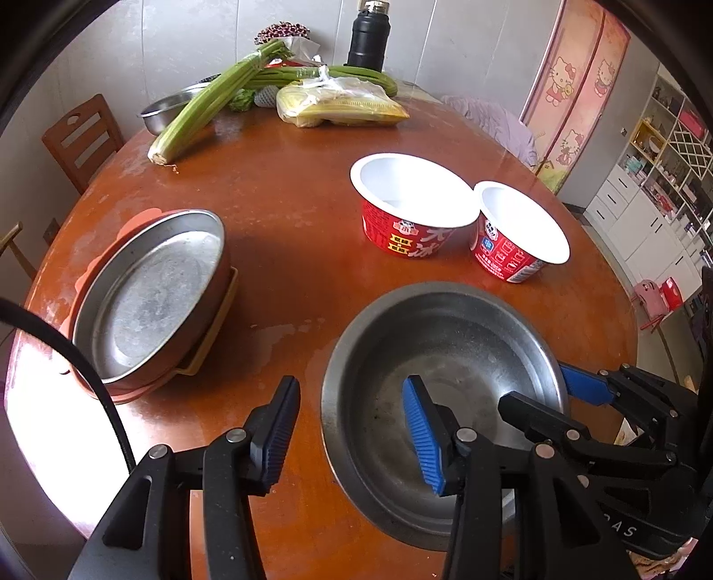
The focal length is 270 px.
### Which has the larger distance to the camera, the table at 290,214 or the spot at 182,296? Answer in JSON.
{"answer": "table at 290,214"}

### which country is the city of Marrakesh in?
Marrakesh is in Morocco.

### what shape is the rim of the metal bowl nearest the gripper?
round

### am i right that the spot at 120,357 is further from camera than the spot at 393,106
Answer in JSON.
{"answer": false}

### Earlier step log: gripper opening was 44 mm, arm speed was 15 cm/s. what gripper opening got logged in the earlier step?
The logged gripper opening was 44 mm.

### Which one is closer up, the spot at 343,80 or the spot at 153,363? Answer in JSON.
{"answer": "spot at 153,363"}

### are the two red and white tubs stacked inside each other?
no, side by side

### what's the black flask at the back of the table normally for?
holding drinks

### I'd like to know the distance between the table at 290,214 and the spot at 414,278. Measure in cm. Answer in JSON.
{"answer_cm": 12.8}

